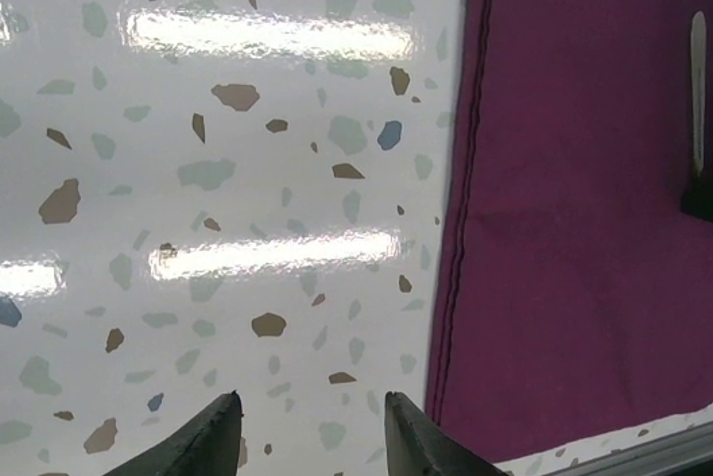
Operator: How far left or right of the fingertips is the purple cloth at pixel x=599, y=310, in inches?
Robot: Just about 7.6 inches right.
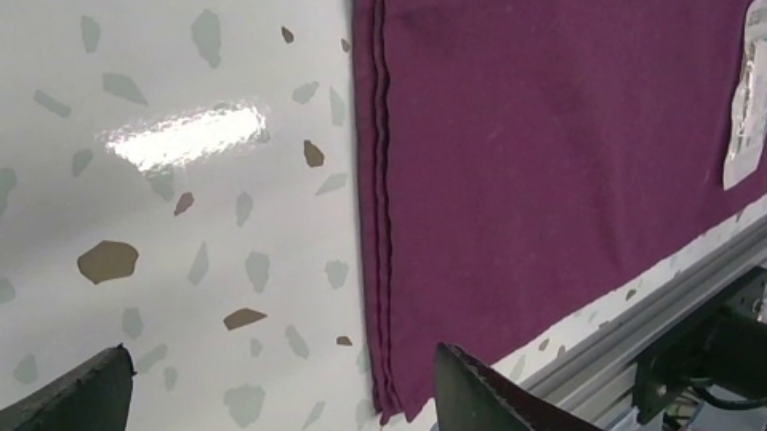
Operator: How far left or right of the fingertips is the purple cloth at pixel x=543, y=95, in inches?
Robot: Just about 4.6 inches right.
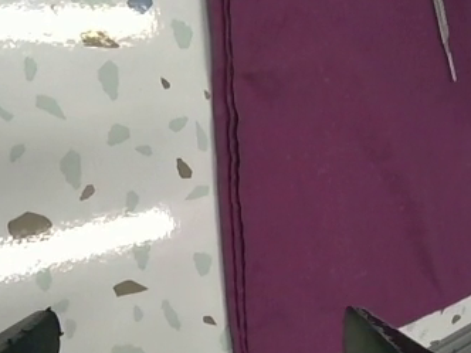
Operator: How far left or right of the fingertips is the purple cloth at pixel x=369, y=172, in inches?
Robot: Just about 3.9 inches right.
